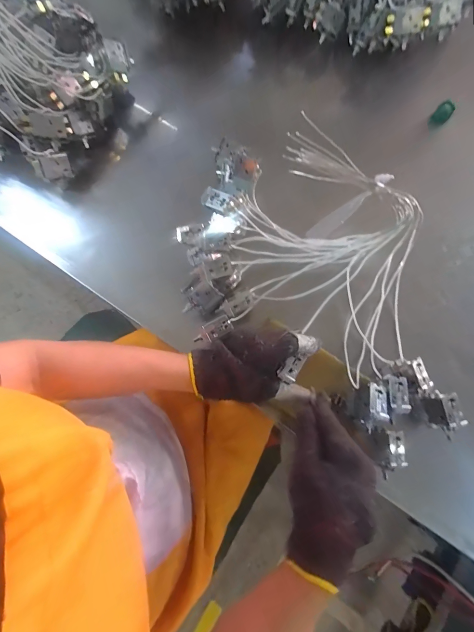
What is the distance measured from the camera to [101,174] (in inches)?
21.07

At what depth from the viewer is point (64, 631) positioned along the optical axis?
17.2cm

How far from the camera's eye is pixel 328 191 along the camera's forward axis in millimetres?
533

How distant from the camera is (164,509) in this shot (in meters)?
0.35

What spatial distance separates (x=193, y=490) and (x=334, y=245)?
0.39 meters

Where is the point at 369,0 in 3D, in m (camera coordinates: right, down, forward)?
(0.241, -0.575, 0.539)

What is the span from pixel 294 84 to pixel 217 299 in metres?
0.58

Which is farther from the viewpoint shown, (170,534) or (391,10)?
(391,10)

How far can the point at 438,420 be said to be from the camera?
0.36 meters

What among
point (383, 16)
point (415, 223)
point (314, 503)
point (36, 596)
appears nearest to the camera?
point (36, 596)

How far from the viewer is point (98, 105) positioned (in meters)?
0.49

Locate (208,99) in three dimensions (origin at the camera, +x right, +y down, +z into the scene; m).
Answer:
(-0.059, -0.454, 0.624)

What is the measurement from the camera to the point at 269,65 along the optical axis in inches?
25.54

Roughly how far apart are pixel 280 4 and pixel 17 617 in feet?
2.84

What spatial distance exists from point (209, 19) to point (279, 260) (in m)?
0.59

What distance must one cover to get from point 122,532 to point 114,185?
532 mm

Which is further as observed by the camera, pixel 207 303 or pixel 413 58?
pixel 413 58

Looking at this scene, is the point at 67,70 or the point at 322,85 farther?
the point at 322,85

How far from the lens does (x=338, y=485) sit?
0.25m

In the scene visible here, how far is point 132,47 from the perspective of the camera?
2.158ft

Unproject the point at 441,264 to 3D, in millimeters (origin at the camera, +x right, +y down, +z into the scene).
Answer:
(321, -82, 469)

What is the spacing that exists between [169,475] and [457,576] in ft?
1.31

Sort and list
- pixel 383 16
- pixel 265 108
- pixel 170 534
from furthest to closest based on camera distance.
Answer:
pixel 265 108, pixel 383 16, pixel 170 534
